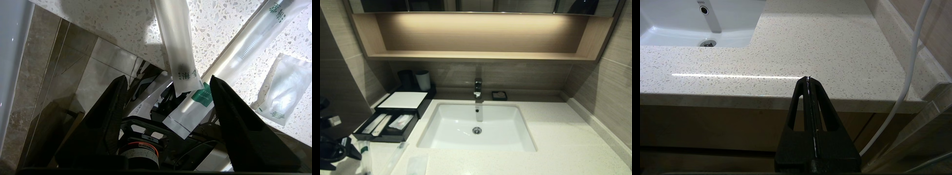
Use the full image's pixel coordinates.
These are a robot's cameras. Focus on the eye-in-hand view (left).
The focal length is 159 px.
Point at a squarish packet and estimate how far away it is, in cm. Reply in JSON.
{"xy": [285, 92], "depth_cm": 20.9}
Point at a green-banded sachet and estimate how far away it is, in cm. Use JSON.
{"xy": [243, 53], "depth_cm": 19.5}
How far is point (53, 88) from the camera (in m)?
0.608
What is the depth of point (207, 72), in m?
0.204
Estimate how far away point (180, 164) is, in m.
0.400
